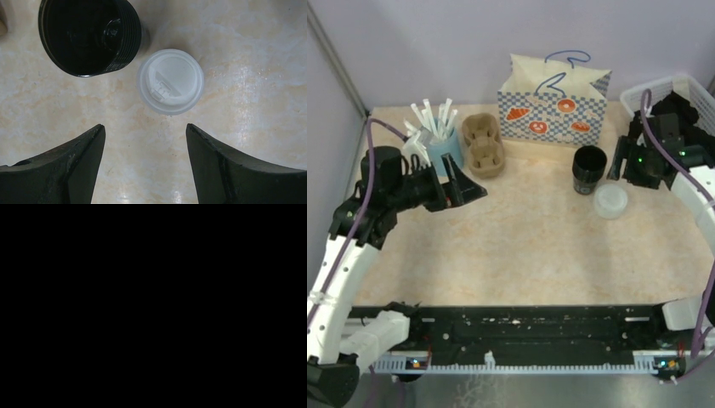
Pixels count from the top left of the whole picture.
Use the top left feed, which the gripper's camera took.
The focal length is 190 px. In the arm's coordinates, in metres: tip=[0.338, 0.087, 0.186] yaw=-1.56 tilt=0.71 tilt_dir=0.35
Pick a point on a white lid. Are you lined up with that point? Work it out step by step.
White lid: at (169, 82)
Going straight down, the gripper lands at: (170, 100)
Gap right in the picture: about -0.002 m
Gap up in the picture: about 0.027 m
Picture right, in the arm's axes = (cos(yaw), sin(yaw)) = (cos(-1.56), sin(-1.56)) = (0.011, -1.000)
Picture up, in the arm's axes = (-sin(yaw), cos(yaw)) = (1.000, 0.011)
Move = gap right * picture right + gap up * picture up = -0.002 * (0.011, -1.000) + 0.027 * (1.000, 0.011) = (0.027, 0.002) m
Goal = tip + move = (0.338, 0.087) + (0.027, 0.002) = (0.365, 0.089) m
Length of the move = sqrt(0.027^2 + 0.002^2) = 0.027 m
Lined up (within 0.02 m)? 0.027 >= 0.02, so no
